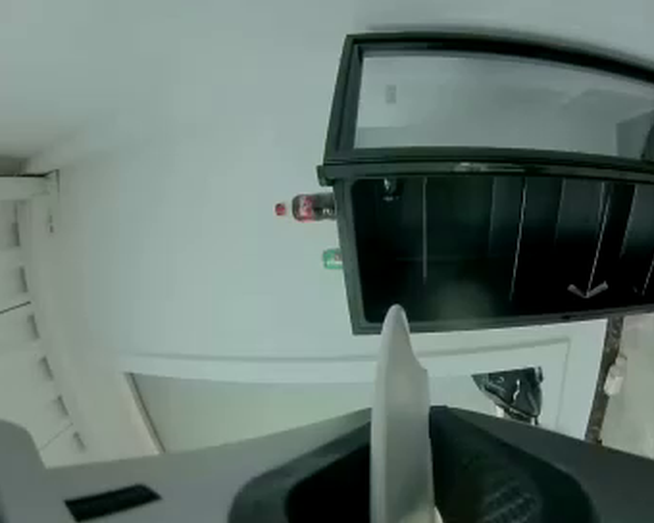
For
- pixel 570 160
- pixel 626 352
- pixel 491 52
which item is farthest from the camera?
pixel 626 352

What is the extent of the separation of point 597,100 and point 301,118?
0.926 m

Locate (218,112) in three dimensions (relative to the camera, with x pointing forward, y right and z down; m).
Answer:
(0.957, -0.387, -0.492)

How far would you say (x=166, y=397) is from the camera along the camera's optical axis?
4.810ft

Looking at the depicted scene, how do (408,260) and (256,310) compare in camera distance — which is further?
(256,310)

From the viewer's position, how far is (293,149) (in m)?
0.923

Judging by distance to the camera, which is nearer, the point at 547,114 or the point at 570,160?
the point at 570,160

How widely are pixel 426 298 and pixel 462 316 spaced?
110mm

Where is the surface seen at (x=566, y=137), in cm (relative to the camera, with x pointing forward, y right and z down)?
(62.1, 67.5, -38.6)

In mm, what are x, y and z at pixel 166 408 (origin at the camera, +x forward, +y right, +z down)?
(1488, -907, 764)

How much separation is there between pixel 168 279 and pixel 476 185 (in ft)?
4.000

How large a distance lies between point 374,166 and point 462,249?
1.598ft

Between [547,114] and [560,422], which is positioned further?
[560,422]

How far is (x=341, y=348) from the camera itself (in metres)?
1.109

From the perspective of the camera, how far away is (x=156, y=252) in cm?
120.6

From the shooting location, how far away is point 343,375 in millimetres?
1150

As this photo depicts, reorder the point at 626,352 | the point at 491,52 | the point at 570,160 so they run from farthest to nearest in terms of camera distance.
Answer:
the point at 626,352, the point at 491,52, the point at 570,160

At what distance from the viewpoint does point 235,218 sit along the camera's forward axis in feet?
3.477

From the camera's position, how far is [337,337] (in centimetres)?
109.7

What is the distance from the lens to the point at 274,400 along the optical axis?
130.2 cm

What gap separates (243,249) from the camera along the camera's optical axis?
3.567 feet

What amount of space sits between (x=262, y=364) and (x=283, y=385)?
0.142 metres

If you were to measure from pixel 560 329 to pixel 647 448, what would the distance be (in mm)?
669
